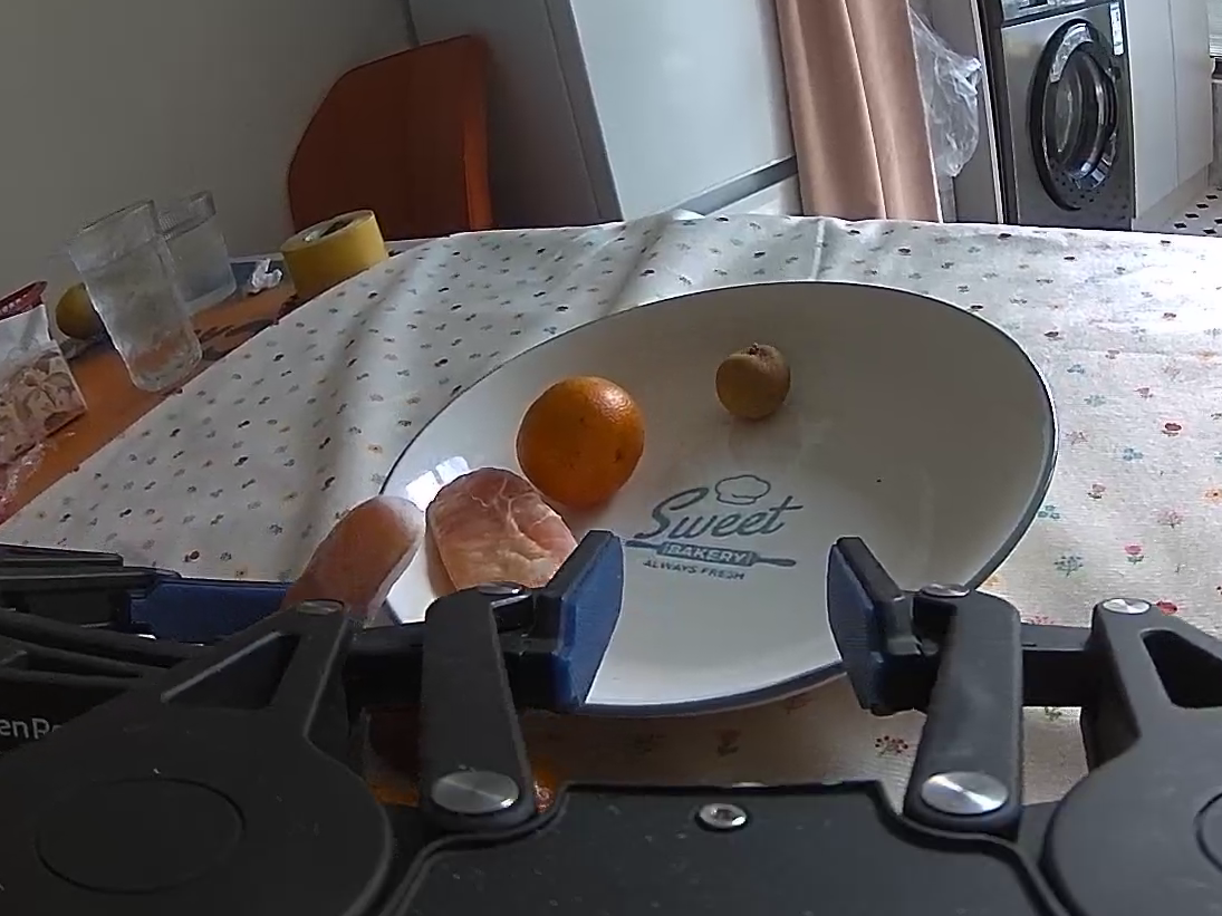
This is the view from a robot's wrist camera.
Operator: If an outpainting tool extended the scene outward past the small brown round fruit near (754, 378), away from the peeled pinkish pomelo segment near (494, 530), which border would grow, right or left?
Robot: right
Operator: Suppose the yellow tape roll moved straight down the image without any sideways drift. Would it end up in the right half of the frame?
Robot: no
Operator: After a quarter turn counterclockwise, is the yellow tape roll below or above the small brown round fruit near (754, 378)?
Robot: below
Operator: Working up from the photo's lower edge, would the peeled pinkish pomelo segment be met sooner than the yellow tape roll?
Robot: yes
